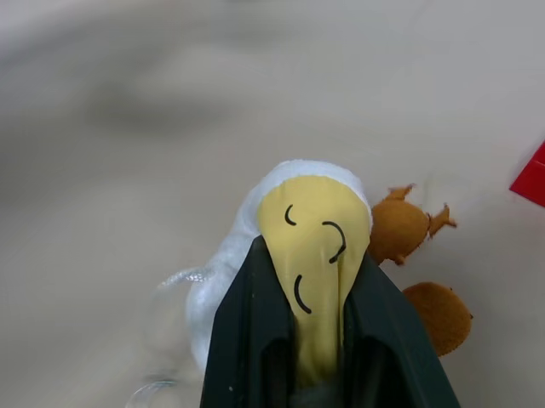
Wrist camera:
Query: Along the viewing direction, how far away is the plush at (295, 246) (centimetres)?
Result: 7.0
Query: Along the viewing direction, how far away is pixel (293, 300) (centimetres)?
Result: 6.6
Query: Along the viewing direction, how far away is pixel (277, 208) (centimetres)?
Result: 7.9
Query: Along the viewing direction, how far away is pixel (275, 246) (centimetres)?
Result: 7.3
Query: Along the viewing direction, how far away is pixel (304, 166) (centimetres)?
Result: 8.8
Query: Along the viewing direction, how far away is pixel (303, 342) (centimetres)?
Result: 6.3
